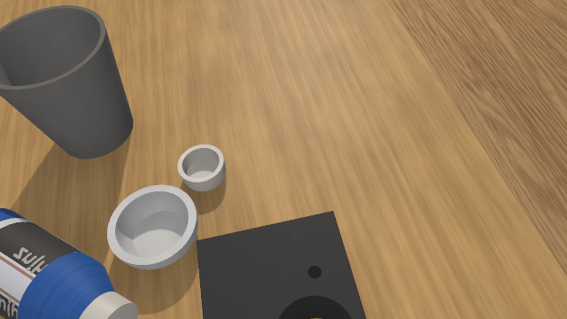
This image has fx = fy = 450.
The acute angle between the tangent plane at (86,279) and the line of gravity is 45°.
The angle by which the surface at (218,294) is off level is 0°.
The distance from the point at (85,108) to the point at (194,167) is 7.9 centimetres.
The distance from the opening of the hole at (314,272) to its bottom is 0.5 centimetres.
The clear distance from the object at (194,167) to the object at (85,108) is 5.4 centimetres.
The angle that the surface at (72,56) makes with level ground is 82°.
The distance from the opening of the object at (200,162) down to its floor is 1.0 centimetres.
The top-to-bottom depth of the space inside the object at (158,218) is 1.6 centimetres.
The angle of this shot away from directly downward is 37°.
